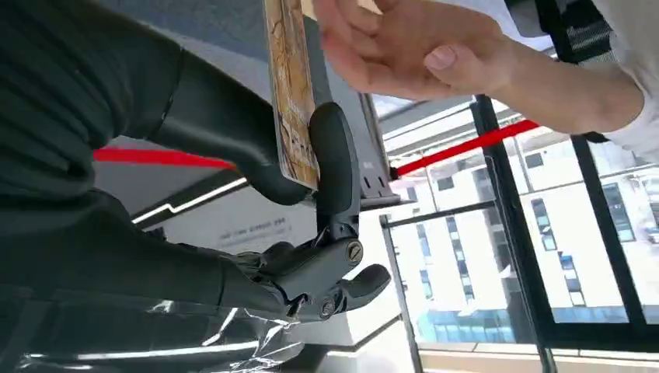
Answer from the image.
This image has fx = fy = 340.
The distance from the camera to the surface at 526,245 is 2.92 m.
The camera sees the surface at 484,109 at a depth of 3.25 m.
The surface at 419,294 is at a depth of 3.83 m.
